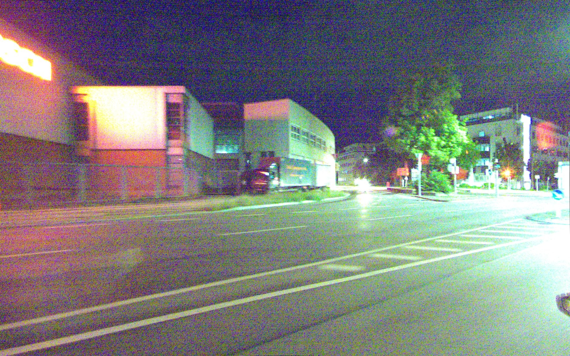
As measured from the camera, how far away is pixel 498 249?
6.43 metres

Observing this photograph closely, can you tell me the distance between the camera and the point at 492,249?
20.9ft

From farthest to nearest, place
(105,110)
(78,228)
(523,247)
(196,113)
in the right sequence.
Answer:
(196,113)
(105,110)
(78,228)
(523,247)

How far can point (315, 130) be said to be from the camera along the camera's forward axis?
4805 centimetres

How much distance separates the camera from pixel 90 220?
951 centimetres

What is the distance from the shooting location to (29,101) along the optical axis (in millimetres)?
21655

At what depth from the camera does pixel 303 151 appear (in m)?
42.3

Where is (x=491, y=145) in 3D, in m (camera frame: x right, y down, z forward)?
(51.20, -8.39, 73.24)

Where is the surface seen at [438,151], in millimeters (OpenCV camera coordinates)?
(15844, -2911, 30722)

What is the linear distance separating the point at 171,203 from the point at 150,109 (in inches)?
498

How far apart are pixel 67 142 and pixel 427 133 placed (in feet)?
114

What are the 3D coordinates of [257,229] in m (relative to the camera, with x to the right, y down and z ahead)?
(-0.86, 1.37, 8.37)

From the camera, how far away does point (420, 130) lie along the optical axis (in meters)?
32.1

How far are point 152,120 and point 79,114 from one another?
6325 millimetres

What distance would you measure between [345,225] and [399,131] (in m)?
28.3

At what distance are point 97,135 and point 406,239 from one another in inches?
1087

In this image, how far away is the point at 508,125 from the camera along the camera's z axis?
231ft

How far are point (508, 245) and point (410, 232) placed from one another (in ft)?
7.28

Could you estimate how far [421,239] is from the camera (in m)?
7.40

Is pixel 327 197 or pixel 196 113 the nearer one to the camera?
pixel 327 197

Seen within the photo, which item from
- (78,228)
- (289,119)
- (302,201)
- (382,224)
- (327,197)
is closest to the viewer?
(78,228)

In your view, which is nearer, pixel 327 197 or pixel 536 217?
pixel 536 217

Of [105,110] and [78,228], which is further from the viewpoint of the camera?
[105,110]
